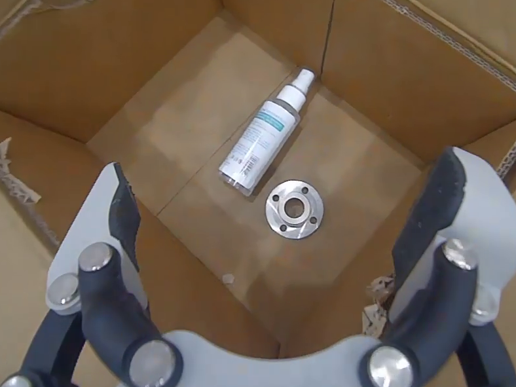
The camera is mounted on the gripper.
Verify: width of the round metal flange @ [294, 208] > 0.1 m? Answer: no
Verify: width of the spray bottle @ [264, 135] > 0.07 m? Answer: no
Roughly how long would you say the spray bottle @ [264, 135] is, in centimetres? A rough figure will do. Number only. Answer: 14
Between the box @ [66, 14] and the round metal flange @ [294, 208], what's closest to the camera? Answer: box
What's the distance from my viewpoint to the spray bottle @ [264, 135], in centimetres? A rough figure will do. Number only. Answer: 29
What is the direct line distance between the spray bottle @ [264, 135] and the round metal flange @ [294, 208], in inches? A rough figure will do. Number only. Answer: 3
